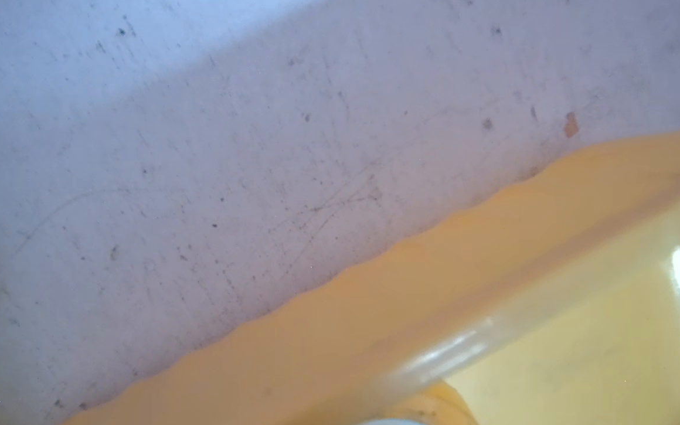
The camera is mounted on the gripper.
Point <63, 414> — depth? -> About 9.5 cm from the camera.
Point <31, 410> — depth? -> About 9.2 cm from the camera.
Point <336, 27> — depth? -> About 10.2 cm from the camera.
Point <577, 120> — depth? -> About 12.3 cm from the camera.
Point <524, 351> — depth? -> About 12.9 cm from the camera.
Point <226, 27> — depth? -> About 9.5 cm from the camera.
